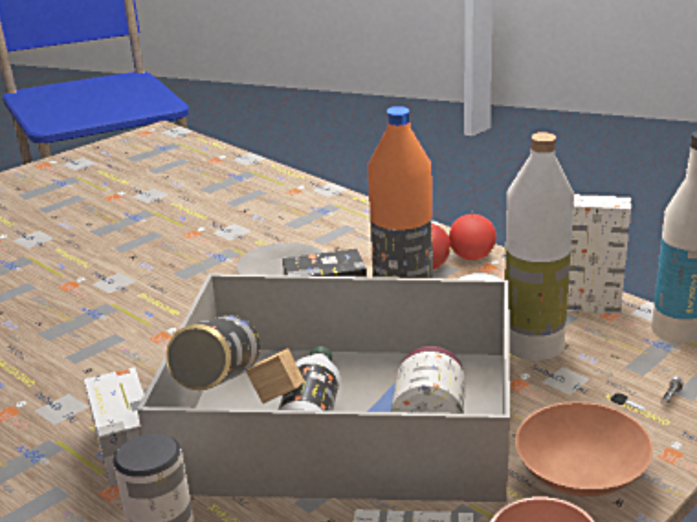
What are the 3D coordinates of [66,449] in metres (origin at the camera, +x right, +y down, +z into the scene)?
(-0.334, 0.228, 1.235)

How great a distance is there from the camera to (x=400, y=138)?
4.366 feet

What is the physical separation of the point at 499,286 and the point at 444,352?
0.169 m

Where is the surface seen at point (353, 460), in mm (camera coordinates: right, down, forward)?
(6, 221, 1092)

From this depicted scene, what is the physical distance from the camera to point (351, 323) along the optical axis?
53.44 inches

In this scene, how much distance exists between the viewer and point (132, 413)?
45.93 inches

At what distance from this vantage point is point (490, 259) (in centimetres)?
160.4

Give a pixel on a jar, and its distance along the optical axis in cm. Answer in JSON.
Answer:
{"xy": [430, 383], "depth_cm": 110.6}

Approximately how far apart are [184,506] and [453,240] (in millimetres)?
693

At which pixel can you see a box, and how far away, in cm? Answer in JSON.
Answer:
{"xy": [598, 253], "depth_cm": 139.1}

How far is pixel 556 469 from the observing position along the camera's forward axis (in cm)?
113.0

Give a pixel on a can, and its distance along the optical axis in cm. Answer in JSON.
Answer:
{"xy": [211, 352], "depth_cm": 110.9}

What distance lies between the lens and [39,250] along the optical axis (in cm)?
171.0

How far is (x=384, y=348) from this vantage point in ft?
4.496

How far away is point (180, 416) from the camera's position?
1.092 meters
